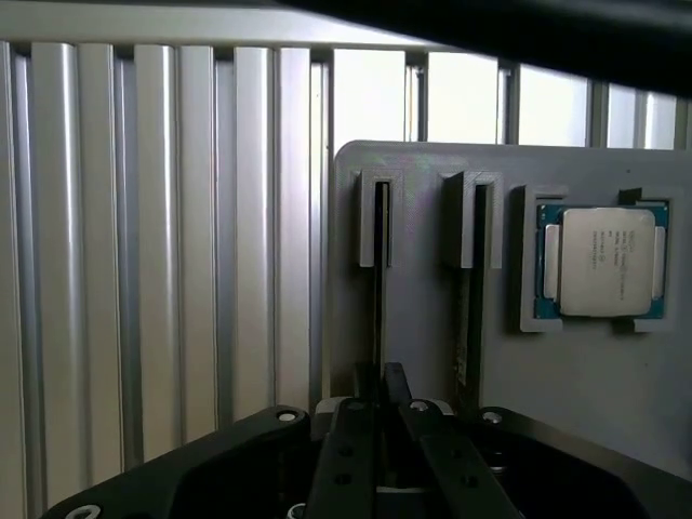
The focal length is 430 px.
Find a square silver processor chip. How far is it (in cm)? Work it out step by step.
Pixel: (607, 264)
Edges: (604, 315), (609, 207)
Apparent size = sqrt((609 - 604)^2 + (315 - 207)^2) = 108 px
Actual size: about 4.2 cm
Distance from the camera = focal length * actual size / apparent size = 430 * 4.2 / 108 = 16.7 cm
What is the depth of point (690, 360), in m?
0.183
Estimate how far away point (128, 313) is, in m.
0.179
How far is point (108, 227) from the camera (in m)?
0.175
